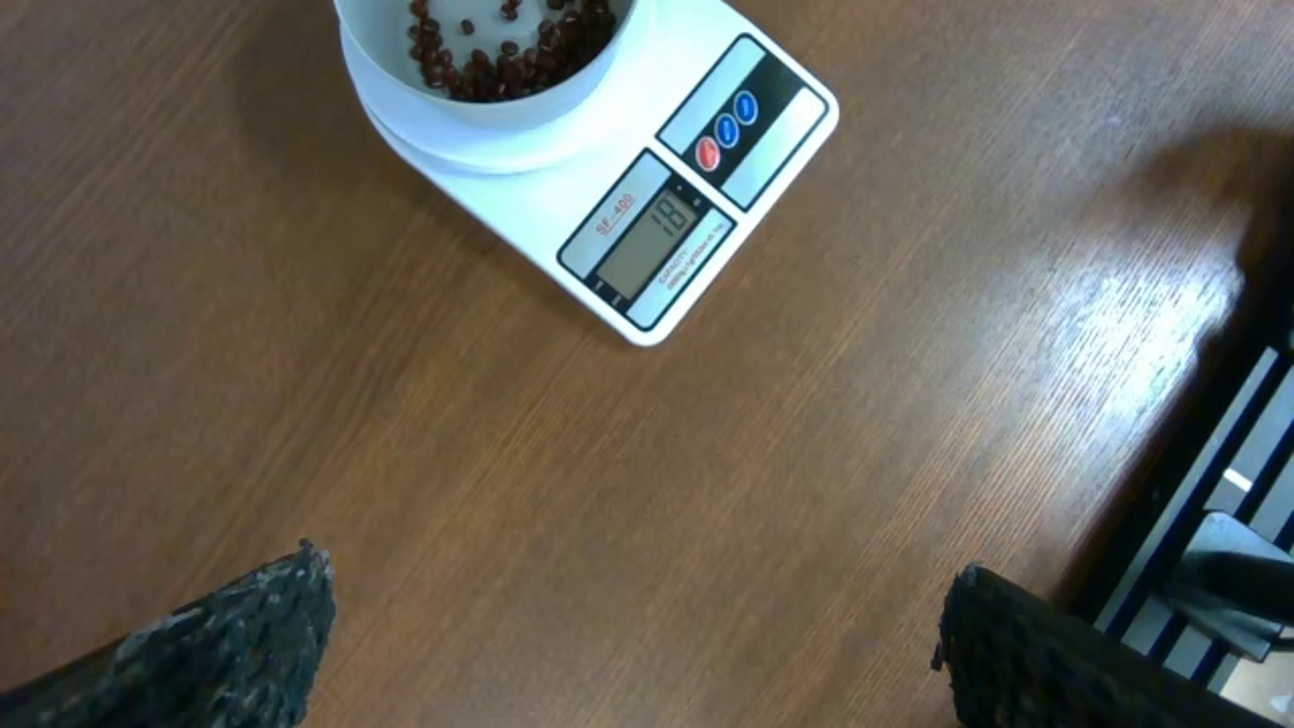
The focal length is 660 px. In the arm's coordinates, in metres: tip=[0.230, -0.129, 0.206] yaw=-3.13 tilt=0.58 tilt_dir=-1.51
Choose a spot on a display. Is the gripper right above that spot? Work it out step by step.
Display: at (668, 221)
Going straight down, the gripper lands at: (660, 491)
Error right in the picture ≈ 0.003 m
Error up in the picture ≈ 0.124 m
Picture right, in the arm's axes = (cos(yaw), sin(yaw)) = (cos(-3.13), sin(-3.13)) = (-1.000, -0.012)
Picture up, in the arm's axes = (-sin(yaw), cos(yaw)) = (0.012, -1.000)
Move = error right × picture right + error up × picture up = 0.003 × (-1.000, -0.012) + 0.124 × (0.012, -1.000) = (-0.002, -0.124) m
Target = tip + move = (0.230, -0.129) + (-0.002, -0.124) = (0.228, -0.253) m
Length of the move = √((-0.002)² + (-0.124)²) = 0.124 m
Lined up (within 0.02 m)? 0.124 ≥ 0.02, so no
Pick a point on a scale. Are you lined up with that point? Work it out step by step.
Scale: at (627, 191)
Going straight down, the gripper lands at: (660, 491)
Error right in the picture ≈ -0.015 m
Error up in the picture ≈ 0.137 m
Picture right, in the arm's axes = (cos(yaw), sin(yaw)) = (cos(-3.13), sin(-3.13)) = (-1.000, -0.012)
Picture up, in the arm's axes = (-sin(yaw), cos(yaw)) = (0.012, -1.000)
Move = error right × picture right + error up × picture up = -0.015 × (-1.000, -0.012) + 0.137 × (0.012, -1.000) = (0.017, -0.137) m
Target = tip + move = (0.230, -0.129) + (0.017, -0.137) = (0.247, -0.266) m
Length of the move = √(0.017² + (-0.137)²) = 0.138 m
Lined up (within 0.02 m)? 0.138 ≥ 0.02, so no
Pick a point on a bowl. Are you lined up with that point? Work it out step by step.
Bowl: at (371, 39)
Going straight down, the gripper lands at: (660, 491)
Error right in the picture ≈ -0.113 m
Error up in the picture ≈ 0.177 m
Picture right, in the arm's axes = (cos(yaw), sin(yaw)) = (cos(-3.13), sin(-3.13)) = (-1.000, -0.012)
Picture up, in the arm's axes = (-sin(yaw), cos(yaw)) = (0.012, -1.000)
Move = error right × picture right + error up × picture up = -0.113 × (-1.000, -0.012) + 0.177 × (0.012, -1.000) = (0.115, -0.176) m
Target = tip + move = (0.230, -0.129) + (0.115, -0.176) = (0.345, -0.305) m
Length of the move = √(0.115² + (-0.176)²) = 0.210 m
Lined up (within 0.02 m)? 0.210 ≥ 0.02, so no
